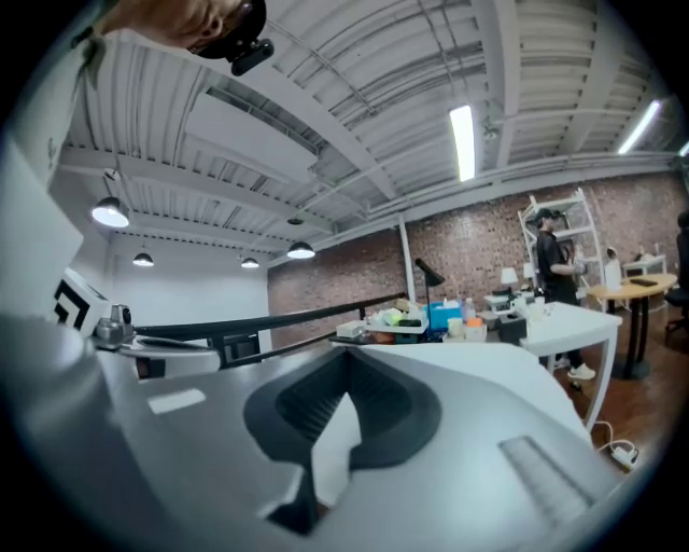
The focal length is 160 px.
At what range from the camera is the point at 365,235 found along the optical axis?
373.6 cm

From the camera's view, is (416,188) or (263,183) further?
(416,188)

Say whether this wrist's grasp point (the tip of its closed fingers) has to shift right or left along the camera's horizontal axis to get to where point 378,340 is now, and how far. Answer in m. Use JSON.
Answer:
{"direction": "right", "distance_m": 0.211}

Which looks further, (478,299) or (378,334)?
(478,299)

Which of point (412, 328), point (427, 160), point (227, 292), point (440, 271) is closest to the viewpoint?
point (412, 328)

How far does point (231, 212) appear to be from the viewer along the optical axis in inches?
121.36

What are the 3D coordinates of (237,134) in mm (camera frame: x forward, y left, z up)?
(1143, 1076, 1330)

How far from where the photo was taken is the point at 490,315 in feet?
2.759

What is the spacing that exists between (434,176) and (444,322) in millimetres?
2728

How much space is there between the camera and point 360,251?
3787 millimetres

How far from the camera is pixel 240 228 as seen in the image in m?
3.902

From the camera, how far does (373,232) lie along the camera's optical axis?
3.620m

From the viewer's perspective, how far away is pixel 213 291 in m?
4.512

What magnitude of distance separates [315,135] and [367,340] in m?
2.261

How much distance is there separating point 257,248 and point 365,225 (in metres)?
4.335

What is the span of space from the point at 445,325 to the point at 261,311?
652.0 centimetres

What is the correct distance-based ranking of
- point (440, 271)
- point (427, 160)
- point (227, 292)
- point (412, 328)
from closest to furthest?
point (412, 328), point (427, 160), point (440, 271), point (227, 292)

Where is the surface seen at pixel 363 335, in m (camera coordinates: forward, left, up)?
(1.170, -0.129, -0.507)

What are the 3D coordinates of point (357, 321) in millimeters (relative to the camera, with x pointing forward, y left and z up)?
(1349, -100, -455)

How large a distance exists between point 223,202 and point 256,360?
10.676 feet

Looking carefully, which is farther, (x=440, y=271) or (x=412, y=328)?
(x=440, y=271)

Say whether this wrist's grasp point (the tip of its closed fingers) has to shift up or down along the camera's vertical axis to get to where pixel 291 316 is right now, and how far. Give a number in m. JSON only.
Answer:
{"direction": "down", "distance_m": 0.271}

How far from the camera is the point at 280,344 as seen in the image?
18.236 feet

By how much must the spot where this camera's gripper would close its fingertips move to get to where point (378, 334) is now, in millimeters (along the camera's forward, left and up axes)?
(866, -210, -364)

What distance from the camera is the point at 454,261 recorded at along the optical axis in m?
2.531

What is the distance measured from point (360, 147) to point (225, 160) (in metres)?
1.881

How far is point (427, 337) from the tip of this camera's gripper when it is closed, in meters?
0.959
